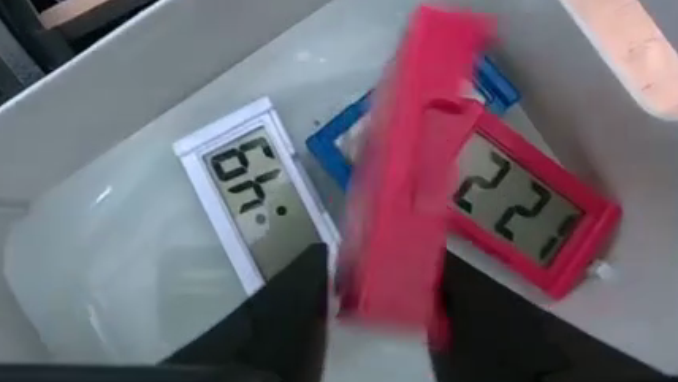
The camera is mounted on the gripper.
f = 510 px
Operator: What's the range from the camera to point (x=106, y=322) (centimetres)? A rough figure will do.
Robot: Around 17 cm.
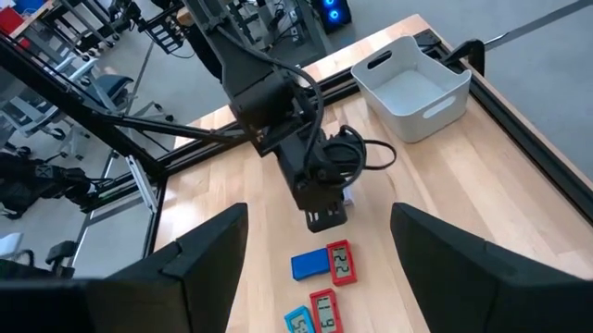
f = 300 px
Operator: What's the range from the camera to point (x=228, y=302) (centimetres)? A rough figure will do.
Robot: Around 8 cm.
